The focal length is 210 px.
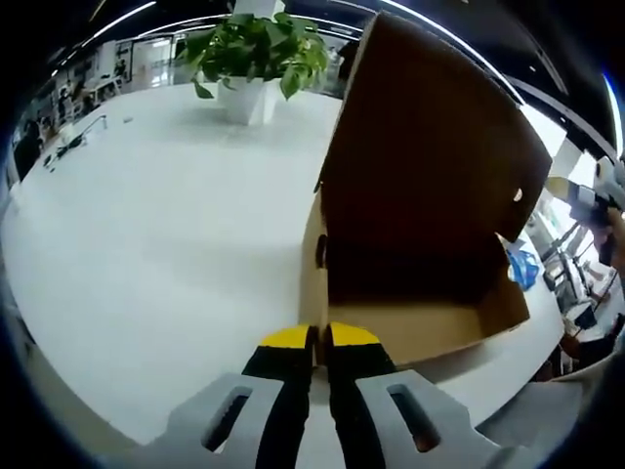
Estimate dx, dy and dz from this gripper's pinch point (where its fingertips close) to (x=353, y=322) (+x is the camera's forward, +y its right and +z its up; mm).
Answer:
(63, 35, -38)

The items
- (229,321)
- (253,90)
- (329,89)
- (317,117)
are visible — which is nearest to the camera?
(229,321)

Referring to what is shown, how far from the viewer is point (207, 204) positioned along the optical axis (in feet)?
0.826

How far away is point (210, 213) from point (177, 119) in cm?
42.0

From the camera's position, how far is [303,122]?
1.717 feet

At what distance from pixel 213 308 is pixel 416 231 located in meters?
0.235

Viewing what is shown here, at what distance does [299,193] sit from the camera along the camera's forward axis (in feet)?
1.021

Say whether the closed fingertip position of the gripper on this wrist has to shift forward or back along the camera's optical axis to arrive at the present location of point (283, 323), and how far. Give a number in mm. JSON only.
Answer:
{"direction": "forward", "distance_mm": 59}

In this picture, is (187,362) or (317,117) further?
(317,117)

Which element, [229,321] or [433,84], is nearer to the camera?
[433,84]

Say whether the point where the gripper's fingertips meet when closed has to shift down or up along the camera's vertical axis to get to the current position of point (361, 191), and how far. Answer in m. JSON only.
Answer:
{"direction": "up", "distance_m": 0.089}

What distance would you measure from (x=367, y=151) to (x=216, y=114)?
0.517 meters

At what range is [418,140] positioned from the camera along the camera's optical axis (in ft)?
0.480

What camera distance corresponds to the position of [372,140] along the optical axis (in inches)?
5.91

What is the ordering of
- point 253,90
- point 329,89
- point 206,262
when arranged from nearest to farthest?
point 206,262
point 253,90
point 329,89

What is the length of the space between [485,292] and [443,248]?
106 mm

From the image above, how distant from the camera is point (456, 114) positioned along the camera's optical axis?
0.434ft

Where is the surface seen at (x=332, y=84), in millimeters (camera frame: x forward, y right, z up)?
(2264, 164, 1995)

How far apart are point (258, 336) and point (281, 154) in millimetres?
324

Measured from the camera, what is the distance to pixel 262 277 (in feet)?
0.688

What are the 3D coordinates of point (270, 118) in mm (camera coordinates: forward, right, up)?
(492, -137, 311)

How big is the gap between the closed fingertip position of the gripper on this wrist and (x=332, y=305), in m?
0.076

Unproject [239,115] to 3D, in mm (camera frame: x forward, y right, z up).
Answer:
(421, -198, 286)

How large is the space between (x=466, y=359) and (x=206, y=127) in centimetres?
67.3

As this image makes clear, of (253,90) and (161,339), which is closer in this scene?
(161,339)

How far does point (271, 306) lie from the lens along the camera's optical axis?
0.192 metres

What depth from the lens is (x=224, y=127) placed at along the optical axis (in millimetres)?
411
